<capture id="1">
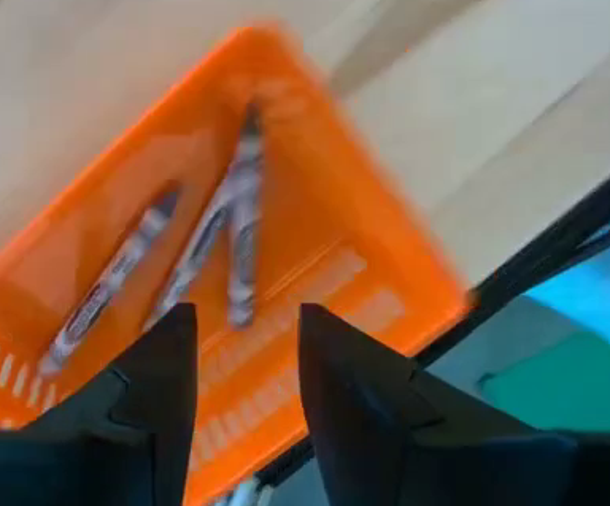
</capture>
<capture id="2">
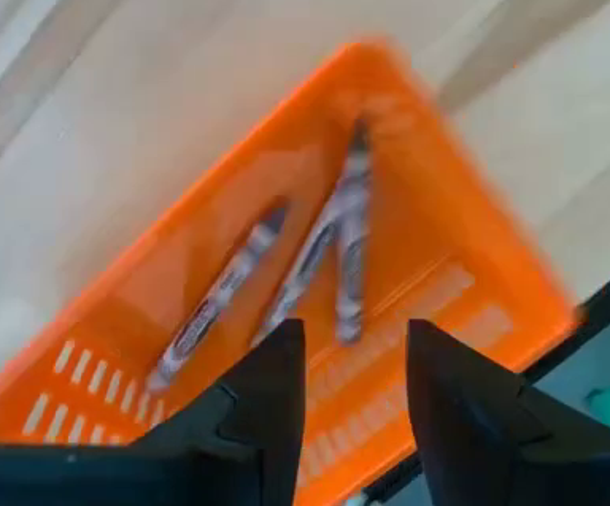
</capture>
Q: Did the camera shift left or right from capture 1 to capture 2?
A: left
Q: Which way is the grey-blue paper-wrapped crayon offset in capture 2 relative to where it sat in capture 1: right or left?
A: right
